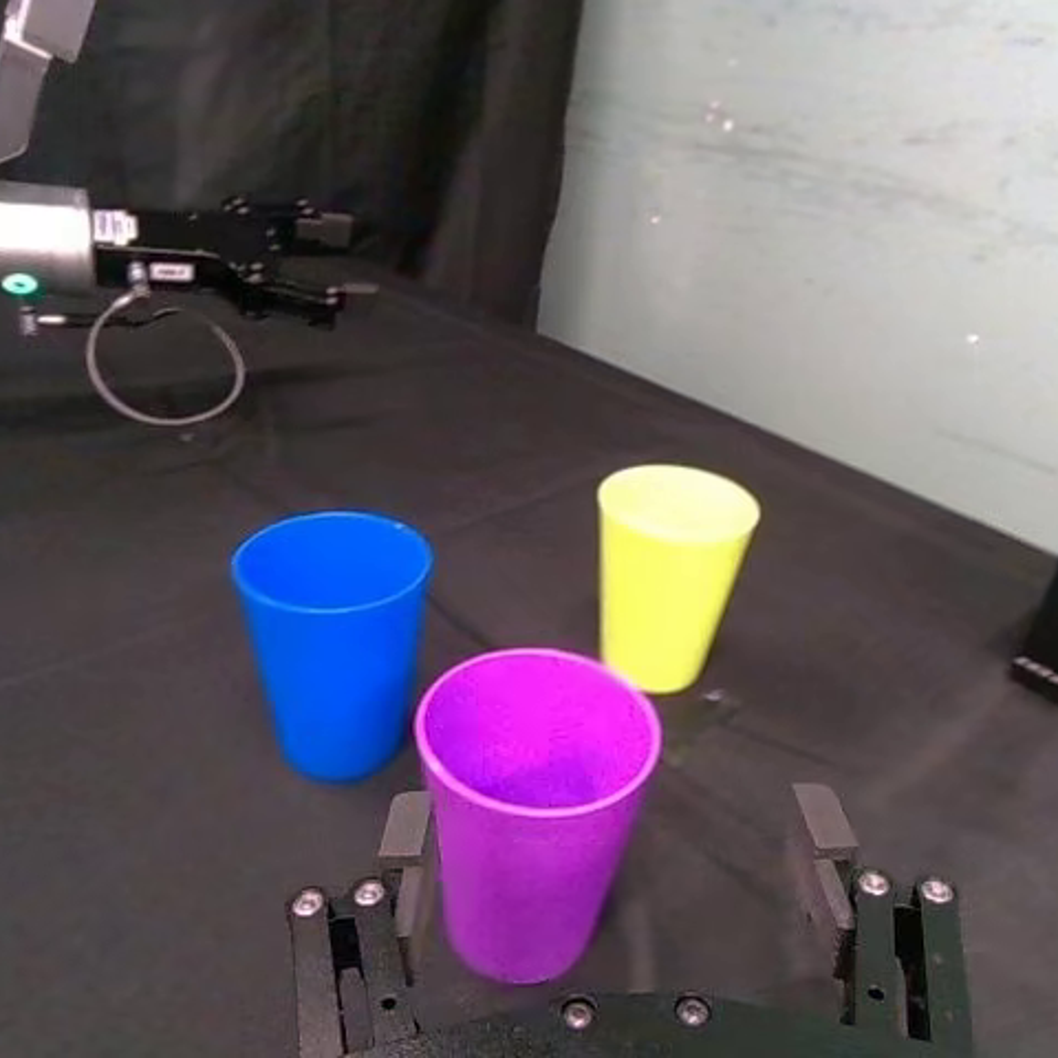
Planning a pinch grasp on the blue cup at (331, 585): how wide is it? Tell me briefly.
Answer: That'd be about 5.4 centimeters.
What is the true length of the purple cup at (536, 743), not its size in pixels? Tell me briefly.
Answer: About 9.1 centimeters.
Can I get the width of the purple cup at (536, 743)? Tell me briefly.
Answer: 5.4 centimeters
Okay, and how long is the blue cup at (331, 585)? Tell me briefly.
Answer: I'd say 9.2 centimeters.
